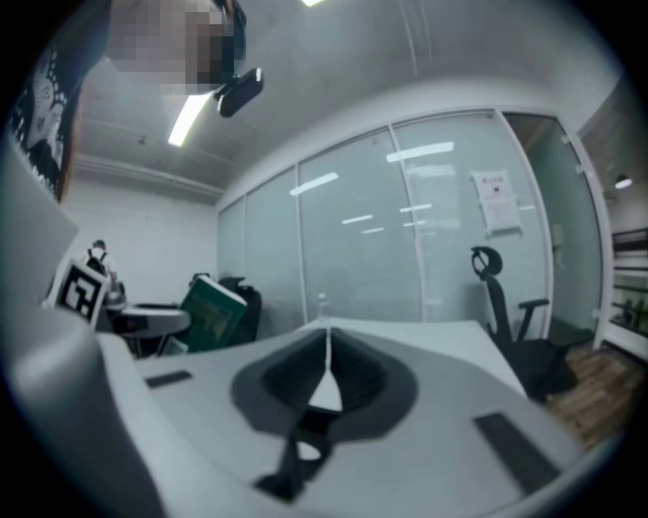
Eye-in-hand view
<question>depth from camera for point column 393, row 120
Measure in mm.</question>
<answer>Approx. 1083 mm.</answer>
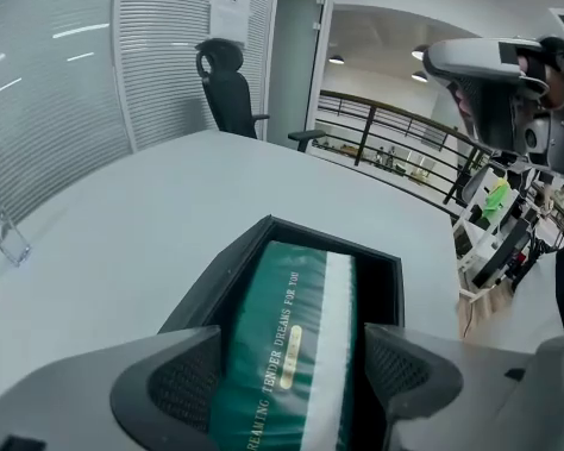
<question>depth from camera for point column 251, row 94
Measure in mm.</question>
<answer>Approx. 1233 mm.</answer>
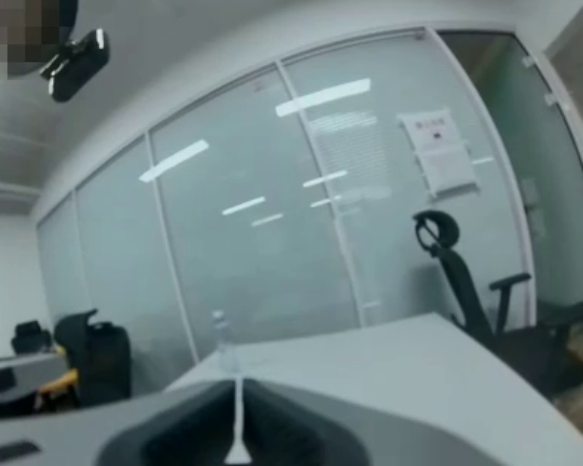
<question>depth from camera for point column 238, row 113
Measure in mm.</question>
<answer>Approx. 1383 mm.</answer>
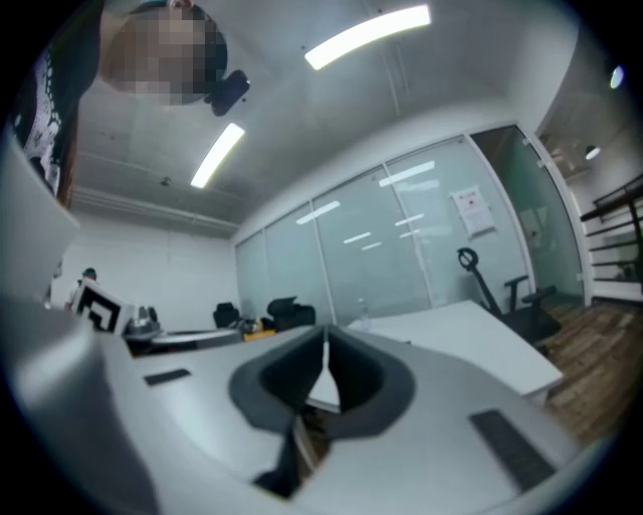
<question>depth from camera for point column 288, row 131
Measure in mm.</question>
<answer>Approx. 2130 mm.</answer>
